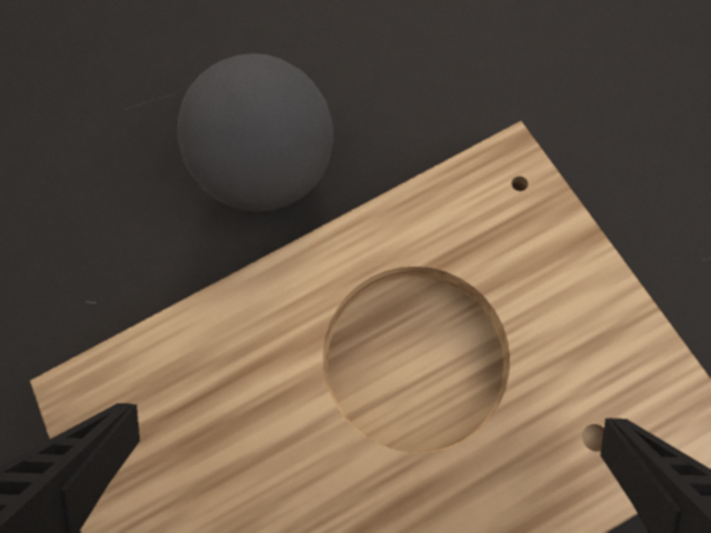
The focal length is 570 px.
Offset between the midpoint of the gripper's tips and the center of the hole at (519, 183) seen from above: 7.6 centimeters
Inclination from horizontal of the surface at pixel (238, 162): 50°
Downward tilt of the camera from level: 72°
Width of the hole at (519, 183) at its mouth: 0.5 centimeters
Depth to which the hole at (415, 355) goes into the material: 1.0 centimeters
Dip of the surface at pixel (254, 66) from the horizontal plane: 27°
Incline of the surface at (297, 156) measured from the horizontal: 62°
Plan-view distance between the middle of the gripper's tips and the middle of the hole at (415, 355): 2.1 centimeters
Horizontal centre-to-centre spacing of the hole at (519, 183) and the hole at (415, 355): 5.5 centimeters
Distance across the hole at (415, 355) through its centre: 4.7 centimeters
